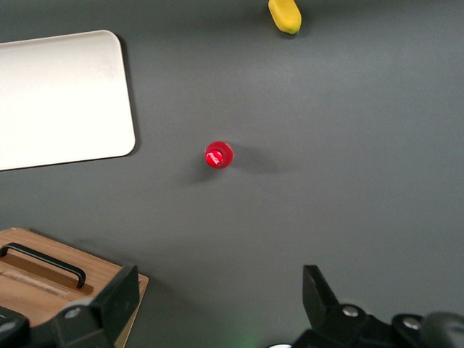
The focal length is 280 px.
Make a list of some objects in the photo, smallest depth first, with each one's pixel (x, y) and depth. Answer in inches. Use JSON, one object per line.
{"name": "red bottle", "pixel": [218, 154], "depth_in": 18.6}
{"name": "wooden box", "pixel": [32, 288], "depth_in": 19.5}
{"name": "yellow fruit", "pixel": [286, 14], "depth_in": 21.7}
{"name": "white tray", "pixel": [64, 98], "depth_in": 24.3}

